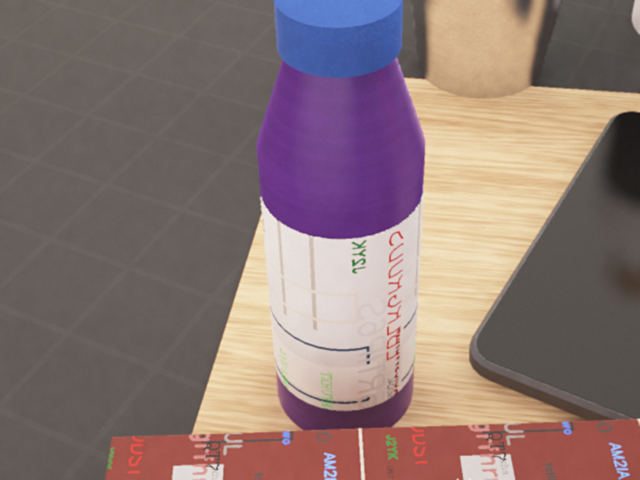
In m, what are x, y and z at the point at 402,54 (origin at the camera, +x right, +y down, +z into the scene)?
(0.039, -0.087, 0.480)

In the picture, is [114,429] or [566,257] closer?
[114,429]

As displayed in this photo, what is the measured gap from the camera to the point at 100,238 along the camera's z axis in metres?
0.389

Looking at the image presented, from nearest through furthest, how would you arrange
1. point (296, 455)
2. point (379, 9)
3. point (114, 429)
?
point (379, 9) → point (296, 455) → point (114, 429)

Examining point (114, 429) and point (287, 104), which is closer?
point (287, 104)

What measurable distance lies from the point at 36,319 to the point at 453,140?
0.183 m

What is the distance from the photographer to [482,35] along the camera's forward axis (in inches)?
16.64

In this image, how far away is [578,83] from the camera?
458 mm

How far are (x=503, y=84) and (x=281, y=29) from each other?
0.745 ft

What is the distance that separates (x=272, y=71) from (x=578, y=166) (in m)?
0.148

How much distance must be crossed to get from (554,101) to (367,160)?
8.77 inches

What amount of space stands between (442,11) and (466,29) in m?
0.012

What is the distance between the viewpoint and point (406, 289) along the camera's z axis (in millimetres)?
282

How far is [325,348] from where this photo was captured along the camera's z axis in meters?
0.287

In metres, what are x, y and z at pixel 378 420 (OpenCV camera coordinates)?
(0.018, 0.055, 0.311)

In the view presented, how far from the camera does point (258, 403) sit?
32.6 centimetres

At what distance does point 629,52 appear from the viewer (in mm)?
476

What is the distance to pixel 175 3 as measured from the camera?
20.55 inches

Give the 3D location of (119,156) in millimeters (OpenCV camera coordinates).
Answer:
(-84, -35, 427)

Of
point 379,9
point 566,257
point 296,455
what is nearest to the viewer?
point 379,9

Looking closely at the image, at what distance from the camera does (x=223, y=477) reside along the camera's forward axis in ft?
0.828

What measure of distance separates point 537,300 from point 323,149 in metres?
0.131

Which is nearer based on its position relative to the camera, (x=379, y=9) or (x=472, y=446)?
(x=379, y=9)
